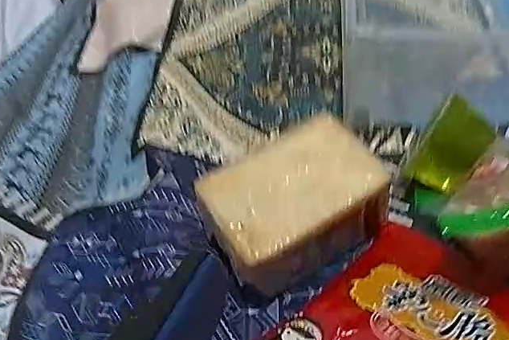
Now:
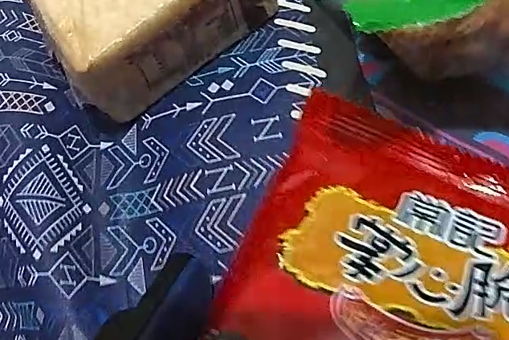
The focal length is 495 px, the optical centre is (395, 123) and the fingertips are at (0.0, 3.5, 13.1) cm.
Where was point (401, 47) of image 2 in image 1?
[474, 249]
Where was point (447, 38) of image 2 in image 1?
[507, 244]
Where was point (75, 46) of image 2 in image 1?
[245, 244]
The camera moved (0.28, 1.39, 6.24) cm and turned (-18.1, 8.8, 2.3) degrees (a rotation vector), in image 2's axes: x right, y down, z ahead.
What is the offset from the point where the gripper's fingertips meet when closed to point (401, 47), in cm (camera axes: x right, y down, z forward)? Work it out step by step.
Same point in image 1: (474, 249)
Lens distortion: too large to triangulate
Estimated depth: about 13.7 cm
Right of the camera = (x - centre x) * depth / focal length = (401 - 395) * 13.7 / 495 = 0.2 cm
Down from the camera = (y - centre y) * depth / focal length = (47 - 123) * 13.7 / 495 = -2.1 cm
Offset = (right, down, depth) - fingertips = (0.2, -2.1, 13.7) - (0.0, 3.5, 13.1) = (0.2, -5.6, 0.6) cm
Between the fingers? no
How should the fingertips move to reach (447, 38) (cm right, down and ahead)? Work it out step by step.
Same point in image 1: (507, 244)
Lens distortion: too large to triangulate
Estimated depth: about 12.9 cm
Right of the camera = (x - centre x) * depth / focal length = (447 - 395) * 12.9 / 495 = 1.4 cm
Down from the camera = (y - centre y) * depth / focal length = (38 - 123) * 12.9 / 495 = -2.2 cm
Offset = (right, down, depth) - fingertips = (1.4, -2.2, 12.9) - (0.0, 3.5, 13.1) = (1.4, -5.7, -0.2) cm
Between the fingers? no
